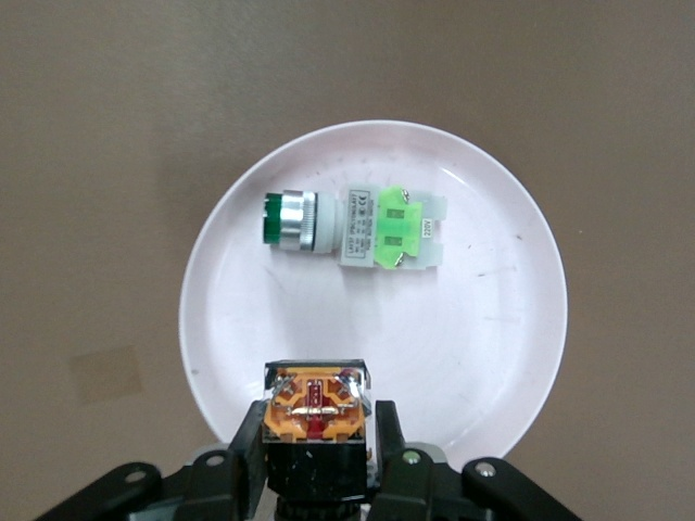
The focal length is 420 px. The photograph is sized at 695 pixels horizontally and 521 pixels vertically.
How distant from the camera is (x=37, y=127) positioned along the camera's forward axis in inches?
7.56

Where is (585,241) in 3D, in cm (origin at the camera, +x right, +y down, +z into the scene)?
(12.7, -1.3, 22.7)

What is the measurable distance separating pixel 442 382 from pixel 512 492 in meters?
0.121

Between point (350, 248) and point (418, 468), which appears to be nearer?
point (418, 468)

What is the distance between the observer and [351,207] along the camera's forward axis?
186 mm

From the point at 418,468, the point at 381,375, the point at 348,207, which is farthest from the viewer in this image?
the point at 381,375

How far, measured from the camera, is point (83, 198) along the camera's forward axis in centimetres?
19.6

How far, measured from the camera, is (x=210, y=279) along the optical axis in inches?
7.86

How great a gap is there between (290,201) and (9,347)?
14.9cm

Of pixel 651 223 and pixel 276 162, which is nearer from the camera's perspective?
pixel 276 162

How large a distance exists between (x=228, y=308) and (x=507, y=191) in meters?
0.148

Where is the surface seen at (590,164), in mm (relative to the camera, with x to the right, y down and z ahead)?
(129, -54, 225)

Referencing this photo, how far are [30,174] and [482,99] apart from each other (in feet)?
0.727

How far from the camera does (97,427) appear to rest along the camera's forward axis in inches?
7.91

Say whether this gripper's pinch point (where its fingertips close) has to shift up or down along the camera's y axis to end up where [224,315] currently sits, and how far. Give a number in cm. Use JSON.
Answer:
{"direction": "up", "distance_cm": 3.8}

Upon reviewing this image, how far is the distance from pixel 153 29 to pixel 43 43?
0.159ft

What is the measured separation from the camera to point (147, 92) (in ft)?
0.647

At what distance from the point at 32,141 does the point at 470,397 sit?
0.811 feet

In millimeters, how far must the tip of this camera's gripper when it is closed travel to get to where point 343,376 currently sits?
37

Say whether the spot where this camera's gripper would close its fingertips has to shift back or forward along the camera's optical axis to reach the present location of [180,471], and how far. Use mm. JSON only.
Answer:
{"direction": "back", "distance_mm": 45}

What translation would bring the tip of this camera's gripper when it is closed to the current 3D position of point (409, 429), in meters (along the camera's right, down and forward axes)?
(0.041, 0.023, 0.053)

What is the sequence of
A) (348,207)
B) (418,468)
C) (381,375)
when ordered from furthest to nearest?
(381,375) → (348,207) → (418,468)

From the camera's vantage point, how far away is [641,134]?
22.8 centimetres

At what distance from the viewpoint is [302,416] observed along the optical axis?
13.5cm

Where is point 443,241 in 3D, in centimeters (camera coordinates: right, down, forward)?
(4.7, -1.2, 21.4)

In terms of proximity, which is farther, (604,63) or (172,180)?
(604,63)

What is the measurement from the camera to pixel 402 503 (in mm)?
90
